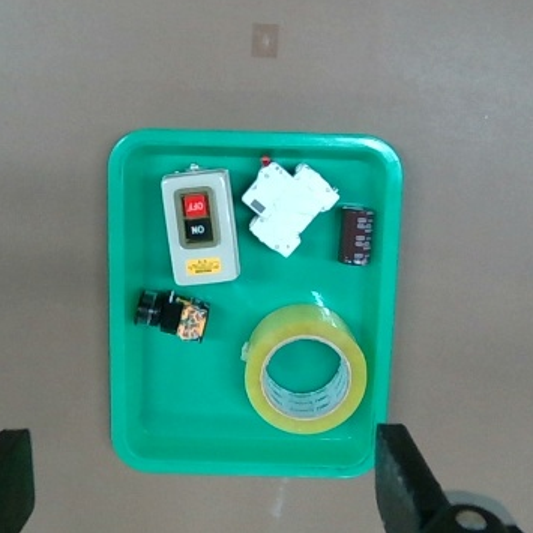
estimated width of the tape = 10.7 cm
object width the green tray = 26.1 cm
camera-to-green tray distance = 58.7 cm
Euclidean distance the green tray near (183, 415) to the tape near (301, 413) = 12.4 cm
